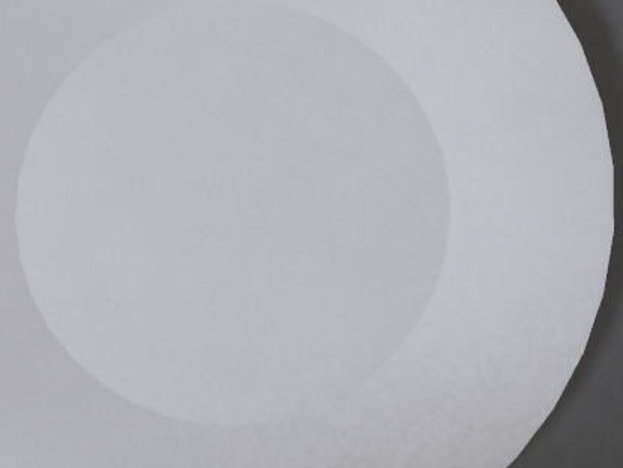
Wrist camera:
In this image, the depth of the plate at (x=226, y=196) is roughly 0.31m.
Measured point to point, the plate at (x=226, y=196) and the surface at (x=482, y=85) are 0.10m apart.
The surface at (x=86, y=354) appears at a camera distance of 0.32m.
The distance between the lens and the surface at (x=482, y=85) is 0.31m.
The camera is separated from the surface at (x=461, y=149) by 0.32m.
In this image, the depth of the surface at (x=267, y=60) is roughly 0.30m.
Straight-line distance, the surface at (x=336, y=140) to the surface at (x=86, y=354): 0.11m.
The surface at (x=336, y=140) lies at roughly 0.31m from the camera.
